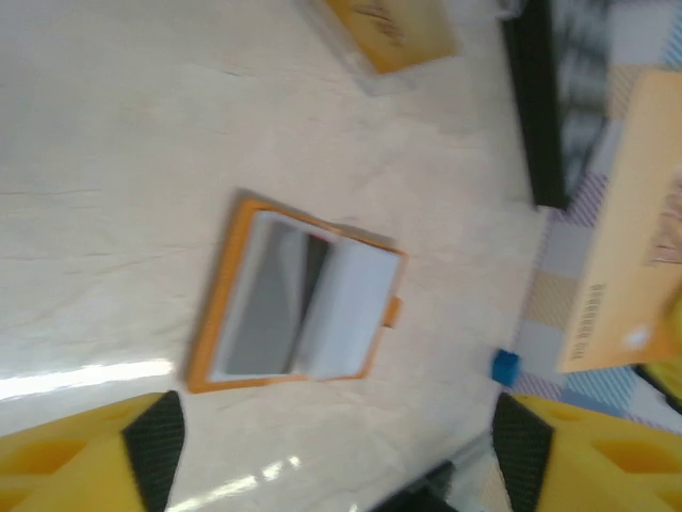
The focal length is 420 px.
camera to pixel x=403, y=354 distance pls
About 39.3 cm from the camera.
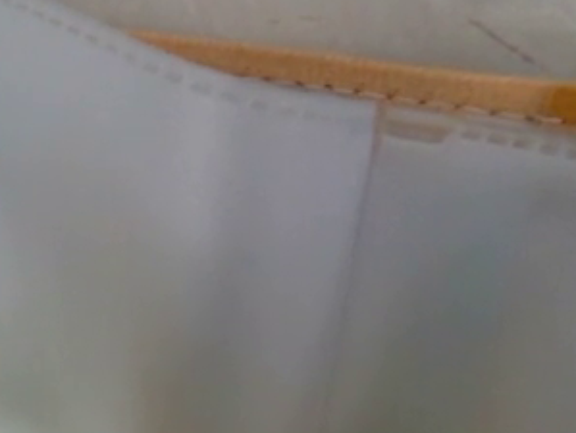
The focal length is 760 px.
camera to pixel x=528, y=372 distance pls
About 7.4 cm from the camera.
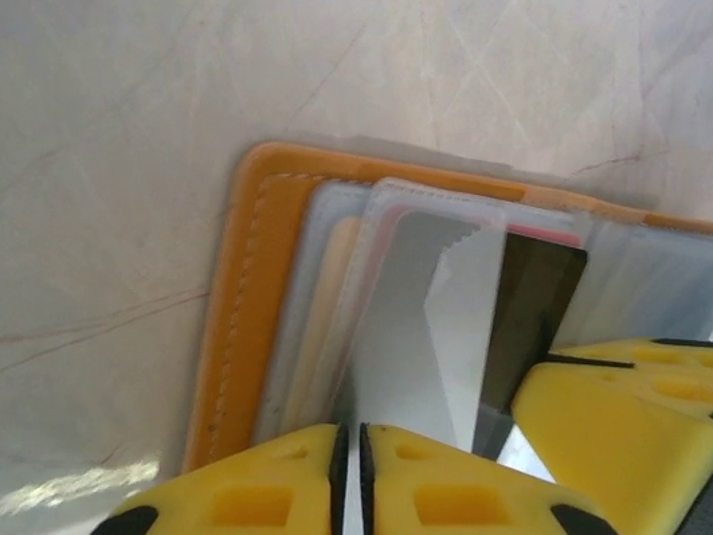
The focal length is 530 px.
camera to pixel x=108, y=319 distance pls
About 7.1 cm from the camera.
